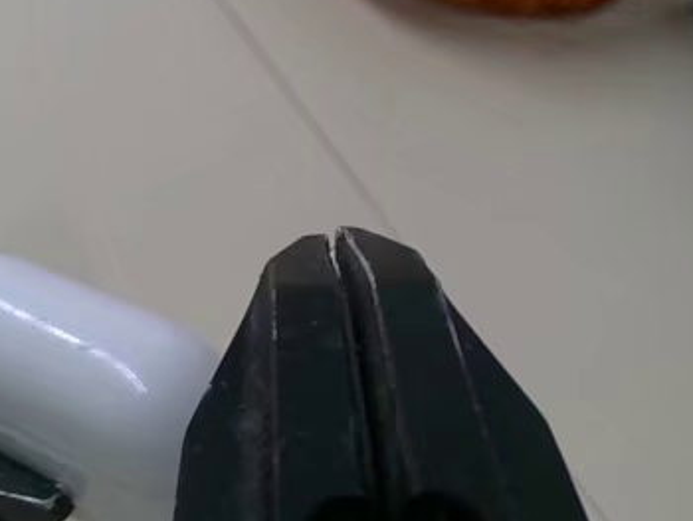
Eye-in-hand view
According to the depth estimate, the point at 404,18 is 49.9 cm from the camera.
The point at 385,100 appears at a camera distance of 44.4 cm.
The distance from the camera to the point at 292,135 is 41.1 cm.
